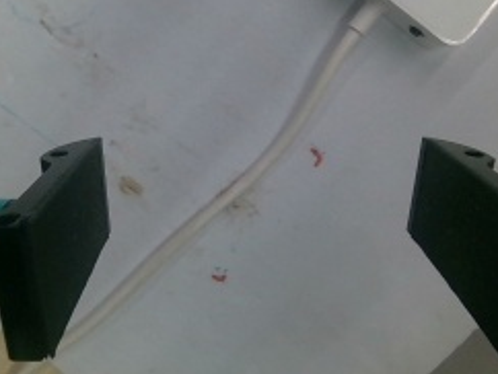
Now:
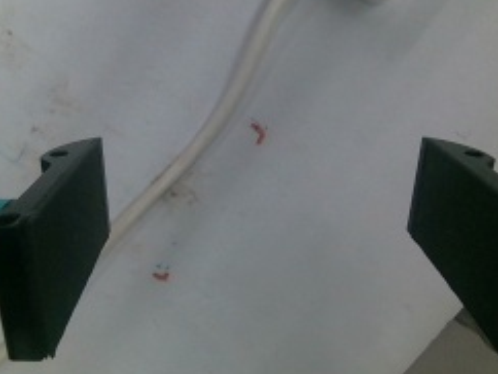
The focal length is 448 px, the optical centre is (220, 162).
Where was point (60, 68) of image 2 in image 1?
[140, 90]
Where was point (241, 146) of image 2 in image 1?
[300, 168]
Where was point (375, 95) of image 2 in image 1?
[424, 129]
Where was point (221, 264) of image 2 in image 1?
[274, 270]
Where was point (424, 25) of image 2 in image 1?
[474, 69]
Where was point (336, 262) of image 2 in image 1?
[377, 273]
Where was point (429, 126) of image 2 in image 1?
hidden
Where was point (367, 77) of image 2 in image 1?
[418, 112]
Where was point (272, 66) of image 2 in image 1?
[333, 98]
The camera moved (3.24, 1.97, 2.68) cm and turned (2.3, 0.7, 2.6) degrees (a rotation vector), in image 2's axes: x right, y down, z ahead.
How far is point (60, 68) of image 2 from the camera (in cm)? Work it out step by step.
Match in image 1: (140, 90)
Lens distortion: small
With the camera's turn undone = (140, 90) rotated by (-2.3, -0.7, -2.6) degrees = (132, 112)
Parallax in x = 132 - 60 = 72 px
Pixels from centre = 132 - 220 = -88 px
Depth = (focal length × move right - pixels from centre × move ahead) / parallax = (448 × 3.24 - (-88) × 2.68) / 72 = (1451.52 - (-235.84)) / 72 = 1687.36 / 72 = 23.4 cm
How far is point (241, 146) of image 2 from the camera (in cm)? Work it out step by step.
Match in image 1: (300, 168)
Lens distortion: small
With the camera's turn undone = (300, 168) rotated by (-2.3, -0.7, -2.6) degrees = (295, 182)
Parallax in x = 295 - 241 = 54 px
Pixels from centre = 295 - 220 = 75 px
Depth = (focal length × move right - pixels from centre × move ahead) / parallax = (448 × 3.24 - 75 × 2.68) / 54 = (1451.52 - 201) / 54 = 1250.52 / 54 = 23.2 cm
